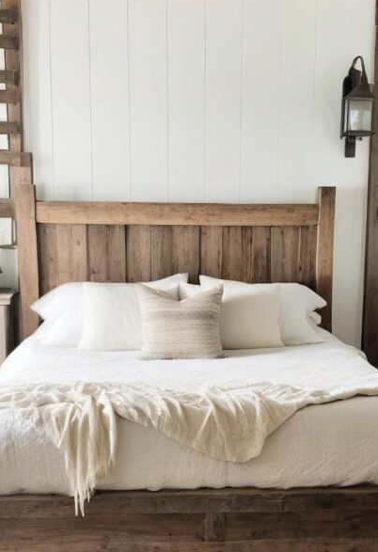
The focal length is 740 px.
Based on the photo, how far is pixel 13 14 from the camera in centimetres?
421

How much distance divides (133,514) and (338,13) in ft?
10.6

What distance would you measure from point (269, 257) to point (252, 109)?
87 centimetres

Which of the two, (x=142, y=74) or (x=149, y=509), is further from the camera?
(x=142, y=74)

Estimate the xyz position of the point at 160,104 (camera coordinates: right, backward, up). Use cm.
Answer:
(-16, -433, 99)

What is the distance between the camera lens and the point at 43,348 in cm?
368

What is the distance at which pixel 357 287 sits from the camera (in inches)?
176

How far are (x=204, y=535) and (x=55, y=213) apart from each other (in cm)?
233

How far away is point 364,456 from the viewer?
2.43 metres

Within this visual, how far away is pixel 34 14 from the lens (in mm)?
4250

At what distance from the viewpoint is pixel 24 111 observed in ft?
14.0

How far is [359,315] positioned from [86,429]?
2.55 meters

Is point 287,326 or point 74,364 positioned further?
point 287,326

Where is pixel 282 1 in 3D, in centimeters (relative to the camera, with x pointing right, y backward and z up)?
(54, -433, 158)

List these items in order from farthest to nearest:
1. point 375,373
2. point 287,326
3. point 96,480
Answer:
point 287,326
point 375,373
point 96,480

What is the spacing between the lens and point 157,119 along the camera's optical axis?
14.2 feet

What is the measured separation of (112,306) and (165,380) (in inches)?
36.2

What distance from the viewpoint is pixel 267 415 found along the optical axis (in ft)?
7.93

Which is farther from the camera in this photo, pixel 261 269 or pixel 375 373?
pixel 261 269

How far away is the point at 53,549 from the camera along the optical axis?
7.67ft

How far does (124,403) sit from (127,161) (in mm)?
2180

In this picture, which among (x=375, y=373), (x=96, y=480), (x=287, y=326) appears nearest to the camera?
(x=96, y=480)

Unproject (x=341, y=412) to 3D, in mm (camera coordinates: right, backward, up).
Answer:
(518, -2468, -462)
